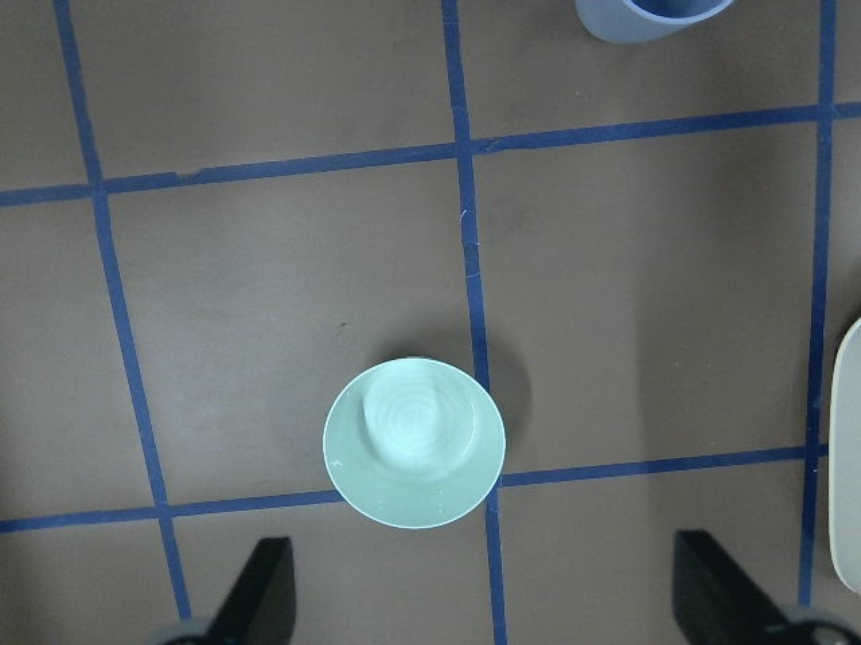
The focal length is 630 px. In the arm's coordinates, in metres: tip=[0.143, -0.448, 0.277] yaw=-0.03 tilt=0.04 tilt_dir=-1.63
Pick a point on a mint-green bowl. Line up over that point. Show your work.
Mint-green bowl: pixel (413, 436)
Where the gripper would land: (451, 342)
Offset right in the image ≈ -0.028 m
Offset up in the image ≈ -0.069 m
Image right, in the arm's axes = (cos(yaw), sin(yaw)) = (cos(-0.03), sin(-0.03)) = (1.000, -0.030)
Image up, in the arm's axes = (-sin(yaw), cos(yaw)) = (0.030, 1.000)
Move = offset right * image right + offset up * image up = -0.028 * (1.000, -0.030) + (-0.069) * (0.030, 1.000) = (-0.030, -0.068) m
Goal = tip + move = (0.143, -0.448) + (-0.030, -0.068) = (0.113, -0.516) m
Distance to move = sqrt((-0.030)^2 + (-0.068)^2) = 0.074 m
Lined up to begin with (within 0.02 m)? 0.074 >= 0.02, so no
